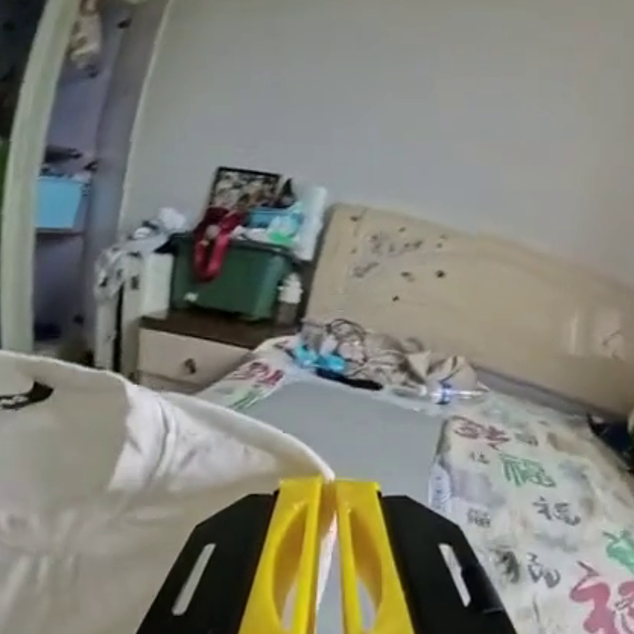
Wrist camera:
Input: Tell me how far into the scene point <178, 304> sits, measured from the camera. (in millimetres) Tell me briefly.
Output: The estimated depth of point <178, 304> from the camera is 2058 millimetres.
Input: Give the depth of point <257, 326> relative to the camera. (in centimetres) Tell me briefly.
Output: Point <257, 326> has a depth from the camera of 194.8 centimetres.
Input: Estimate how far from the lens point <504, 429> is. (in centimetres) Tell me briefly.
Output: Measured from the camera, point <504, 429> is 128.3 centimetres away.
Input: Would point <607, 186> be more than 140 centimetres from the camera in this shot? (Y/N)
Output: Y
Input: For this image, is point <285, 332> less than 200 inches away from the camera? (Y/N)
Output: Y
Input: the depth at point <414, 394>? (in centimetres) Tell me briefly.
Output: In camera coordinates, point <414, 394> has a depth of 143.7 centimetres.
